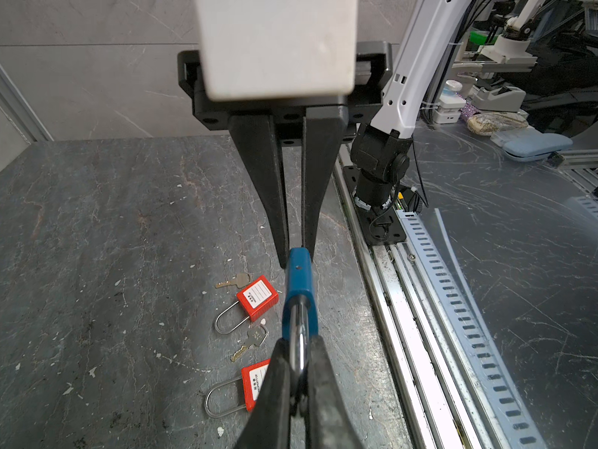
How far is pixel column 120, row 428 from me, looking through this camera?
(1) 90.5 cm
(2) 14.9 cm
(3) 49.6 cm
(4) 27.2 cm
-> 4
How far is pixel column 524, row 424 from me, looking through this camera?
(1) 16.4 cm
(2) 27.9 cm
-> 2
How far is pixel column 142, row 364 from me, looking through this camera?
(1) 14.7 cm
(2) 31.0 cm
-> 2
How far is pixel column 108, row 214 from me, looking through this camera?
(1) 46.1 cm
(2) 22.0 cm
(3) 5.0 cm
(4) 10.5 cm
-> 1
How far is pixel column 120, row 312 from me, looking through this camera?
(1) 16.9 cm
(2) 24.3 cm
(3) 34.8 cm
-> 3
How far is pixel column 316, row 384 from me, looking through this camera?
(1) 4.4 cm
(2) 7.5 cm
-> 2
